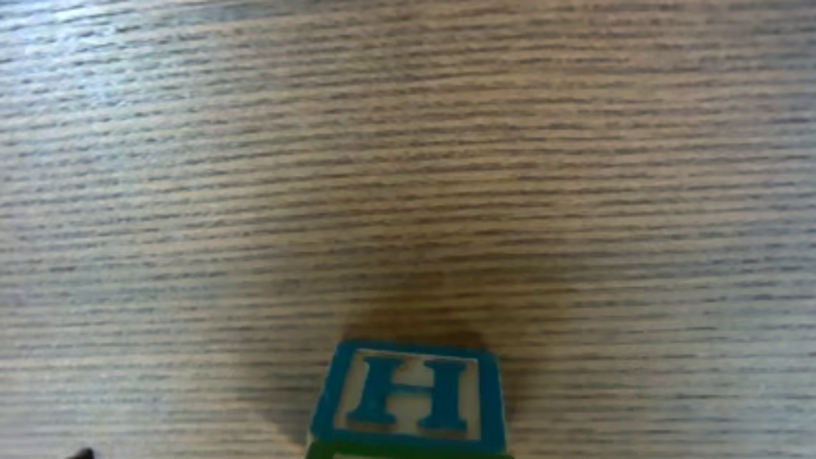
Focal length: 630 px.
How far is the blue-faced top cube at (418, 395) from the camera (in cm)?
10.3
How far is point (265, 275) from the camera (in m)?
0.12
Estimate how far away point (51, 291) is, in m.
0.12
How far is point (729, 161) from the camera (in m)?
0.10
